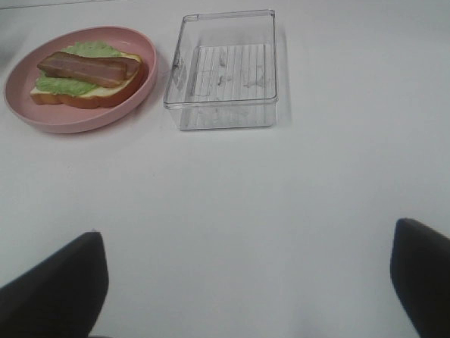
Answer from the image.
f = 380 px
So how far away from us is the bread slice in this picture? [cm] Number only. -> 48.5
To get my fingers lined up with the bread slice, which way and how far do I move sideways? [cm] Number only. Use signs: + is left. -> 17.3
